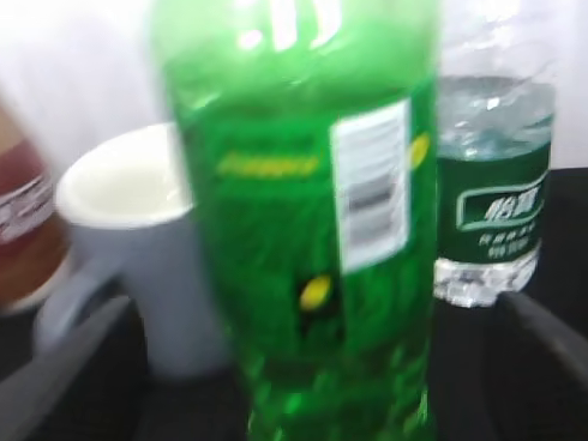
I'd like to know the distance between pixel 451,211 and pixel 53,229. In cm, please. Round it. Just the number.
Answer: 18
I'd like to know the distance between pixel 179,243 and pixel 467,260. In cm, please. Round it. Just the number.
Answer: 12
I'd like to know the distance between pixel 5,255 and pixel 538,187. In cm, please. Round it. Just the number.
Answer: 23
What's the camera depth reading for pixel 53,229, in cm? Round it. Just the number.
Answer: 28
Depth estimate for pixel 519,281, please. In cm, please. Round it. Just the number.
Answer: 24
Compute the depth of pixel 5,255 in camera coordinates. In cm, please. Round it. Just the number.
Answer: 27
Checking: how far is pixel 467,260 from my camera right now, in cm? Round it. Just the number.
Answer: 23
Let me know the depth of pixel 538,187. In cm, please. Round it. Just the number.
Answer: 22
